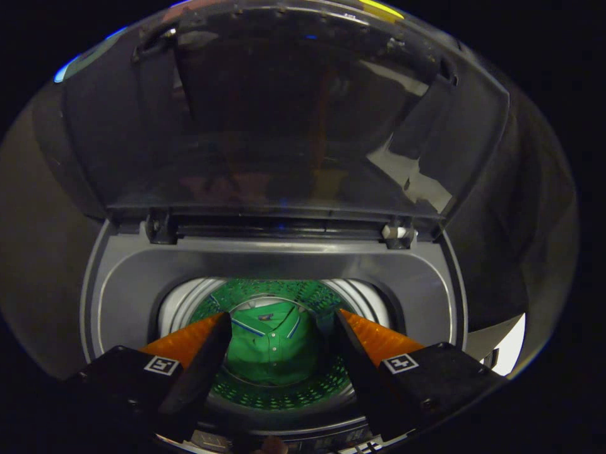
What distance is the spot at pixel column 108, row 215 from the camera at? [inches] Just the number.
5.9

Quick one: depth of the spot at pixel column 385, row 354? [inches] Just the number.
3.3

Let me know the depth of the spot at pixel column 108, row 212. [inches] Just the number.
5.8

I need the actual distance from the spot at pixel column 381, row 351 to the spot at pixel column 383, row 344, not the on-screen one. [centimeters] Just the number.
0.8

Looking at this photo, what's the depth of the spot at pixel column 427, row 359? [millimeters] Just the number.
64

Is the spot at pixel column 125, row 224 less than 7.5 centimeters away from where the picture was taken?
No

